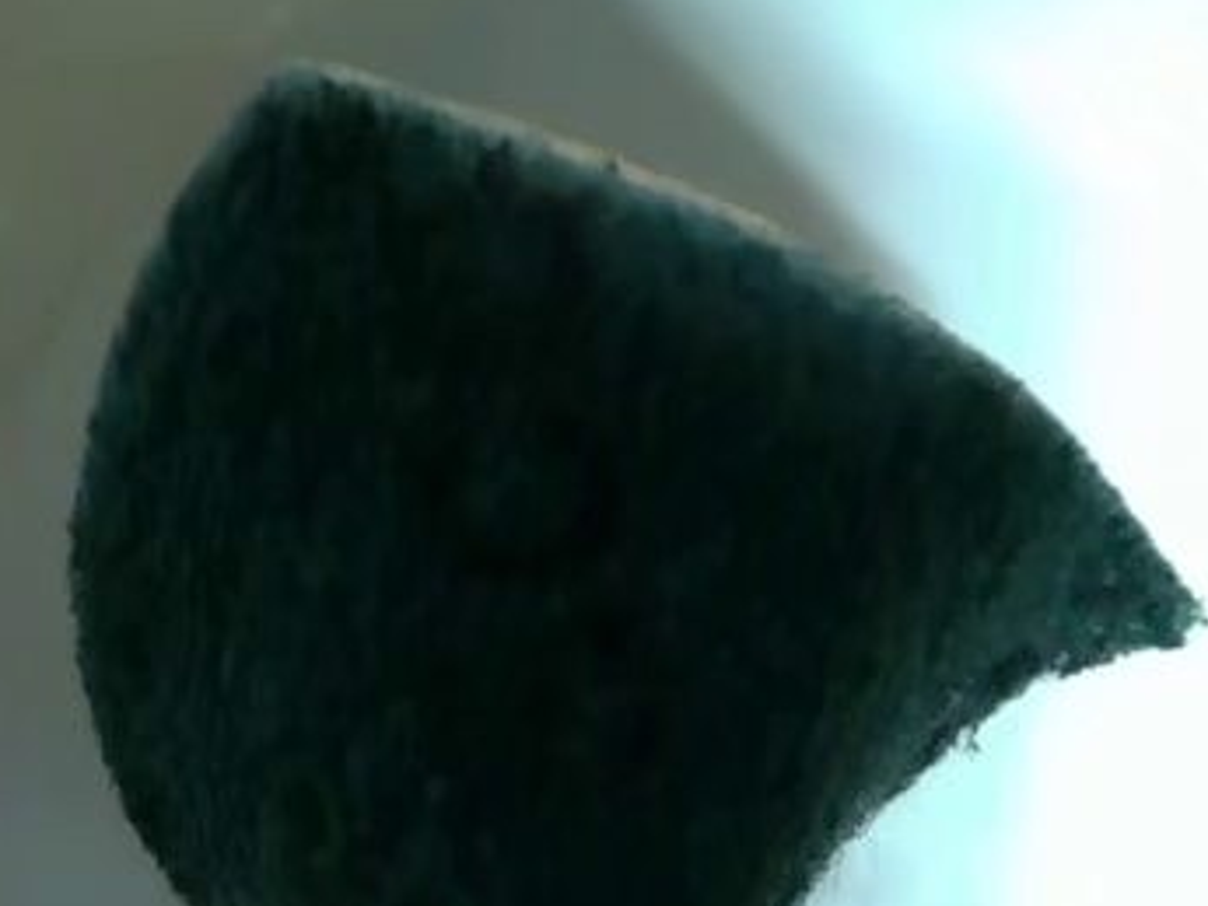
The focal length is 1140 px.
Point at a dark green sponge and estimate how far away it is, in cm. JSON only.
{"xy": [593, 540], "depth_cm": 6.1}
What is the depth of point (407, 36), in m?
0.093
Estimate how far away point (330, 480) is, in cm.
6.4
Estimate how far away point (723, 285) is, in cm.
6.1
